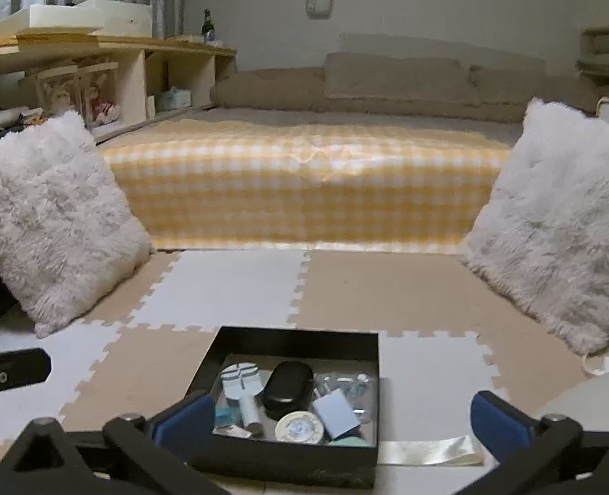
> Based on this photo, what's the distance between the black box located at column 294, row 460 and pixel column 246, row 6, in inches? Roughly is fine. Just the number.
89
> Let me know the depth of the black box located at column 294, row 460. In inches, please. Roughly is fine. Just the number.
13
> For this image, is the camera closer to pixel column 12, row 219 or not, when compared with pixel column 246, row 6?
Yes.
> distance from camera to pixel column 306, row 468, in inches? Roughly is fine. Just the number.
13
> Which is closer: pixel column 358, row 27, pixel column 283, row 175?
pixel column 283, row 175
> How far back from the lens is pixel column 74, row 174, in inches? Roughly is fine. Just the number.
26
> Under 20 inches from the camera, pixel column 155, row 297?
No.
